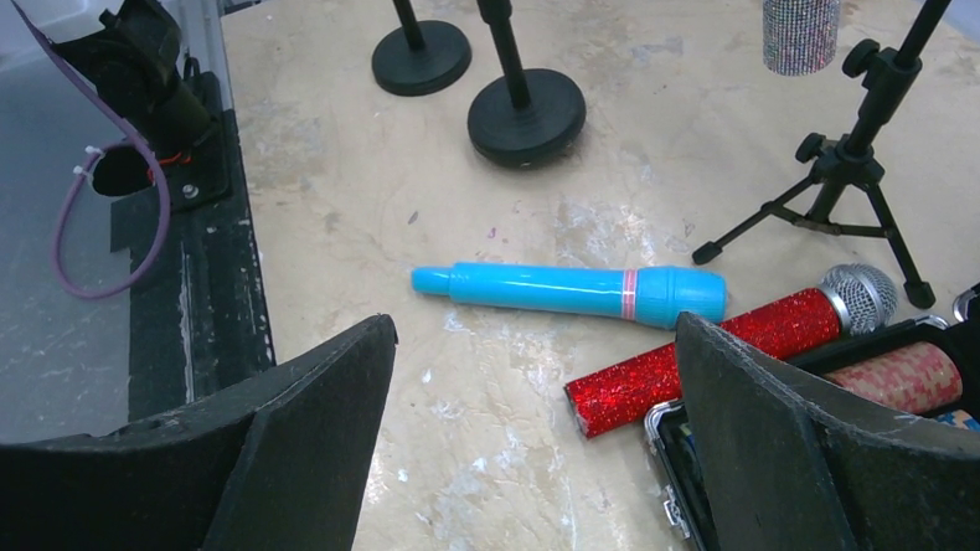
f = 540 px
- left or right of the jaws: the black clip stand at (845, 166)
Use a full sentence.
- Relative to my fingers, the black clip stand at (845, 166) is on my right.
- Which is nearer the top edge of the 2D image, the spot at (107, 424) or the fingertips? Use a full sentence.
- The fingertips are nearer the top of the 2D image than the spot at (107, 424).
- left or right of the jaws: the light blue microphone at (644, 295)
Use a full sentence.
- Relative to my fingers, the light blue microphone at (644, 295) is on my right.
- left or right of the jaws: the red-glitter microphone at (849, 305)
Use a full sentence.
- Relative to my fingers, the red-glitter microphone at (849, 305) is on my right.
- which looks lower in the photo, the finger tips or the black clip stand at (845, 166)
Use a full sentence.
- In the photo, the finger tips appear lower than the black clip stand at (845, 166).
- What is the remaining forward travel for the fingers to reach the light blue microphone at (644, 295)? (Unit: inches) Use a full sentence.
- Projected onto the approach axis, the distance from the fingertips to the light blue microphone at (644, 295) comes to 6.1 inches.
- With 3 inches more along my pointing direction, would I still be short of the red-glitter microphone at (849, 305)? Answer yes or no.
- yes
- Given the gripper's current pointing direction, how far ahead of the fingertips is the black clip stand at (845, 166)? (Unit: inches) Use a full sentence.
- The axial distance from the jaws to the black clip stand at (845, 166) is 7.8 inches.
